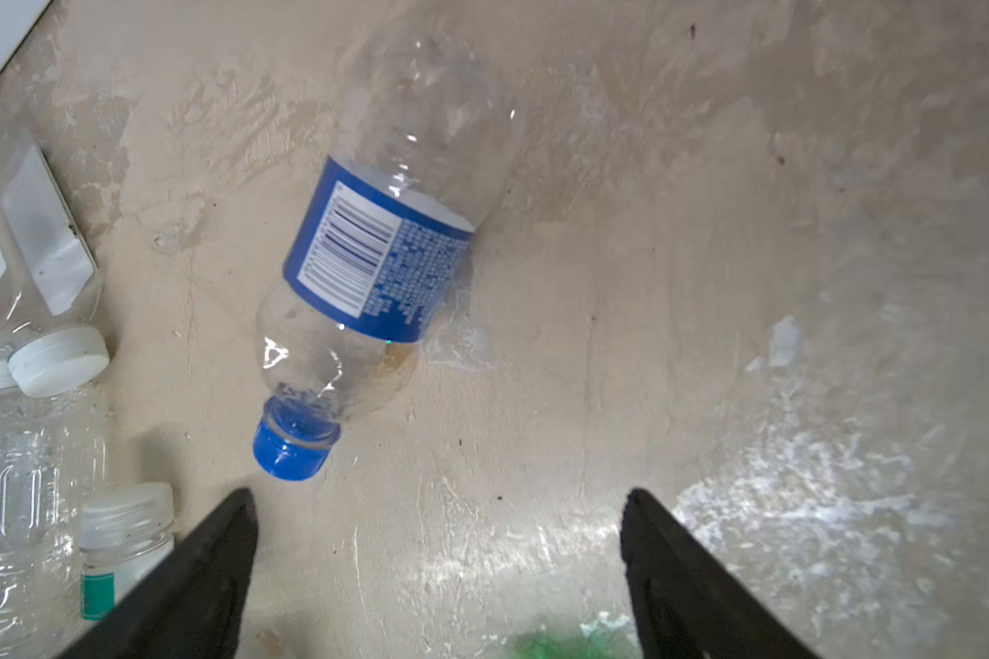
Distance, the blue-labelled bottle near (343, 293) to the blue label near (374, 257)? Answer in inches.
0.6 in
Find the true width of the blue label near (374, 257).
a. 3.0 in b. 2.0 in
b
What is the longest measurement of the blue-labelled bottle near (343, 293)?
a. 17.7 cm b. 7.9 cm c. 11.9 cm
a
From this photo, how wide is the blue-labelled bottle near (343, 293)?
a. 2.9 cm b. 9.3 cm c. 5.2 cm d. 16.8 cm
c
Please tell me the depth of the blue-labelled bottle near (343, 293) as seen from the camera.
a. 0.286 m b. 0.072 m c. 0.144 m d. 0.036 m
c
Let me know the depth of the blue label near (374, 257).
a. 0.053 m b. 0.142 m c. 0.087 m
b
